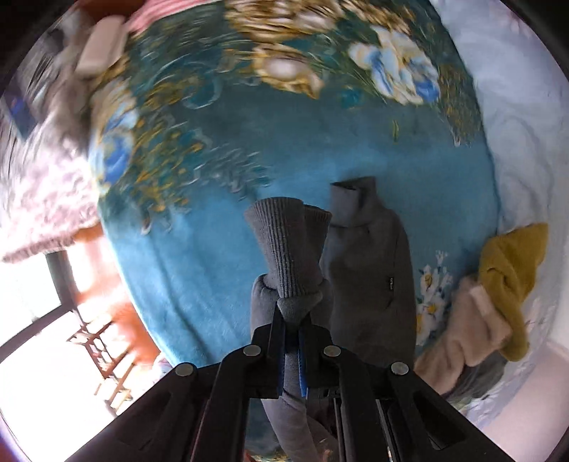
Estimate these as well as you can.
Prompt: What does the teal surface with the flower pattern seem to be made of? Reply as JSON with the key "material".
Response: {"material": "fabric"}

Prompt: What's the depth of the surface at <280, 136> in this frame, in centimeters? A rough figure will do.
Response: about 27 cm

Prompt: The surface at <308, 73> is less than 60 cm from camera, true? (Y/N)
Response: Y

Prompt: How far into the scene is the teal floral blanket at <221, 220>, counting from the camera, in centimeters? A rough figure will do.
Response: about 29 cm

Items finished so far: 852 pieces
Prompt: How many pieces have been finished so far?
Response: 852 pieces

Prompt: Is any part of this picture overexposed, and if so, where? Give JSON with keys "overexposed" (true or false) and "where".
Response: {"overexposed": true, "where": "lower left"}

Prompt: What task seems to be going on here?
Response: Handling or folding clothes

